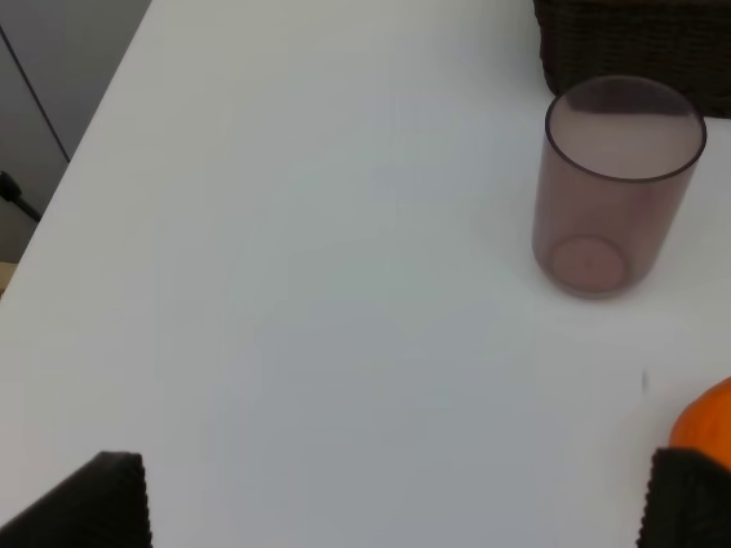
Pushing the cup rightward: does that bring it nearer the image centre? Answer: no
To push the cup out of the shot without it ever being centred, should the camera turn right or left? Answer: left
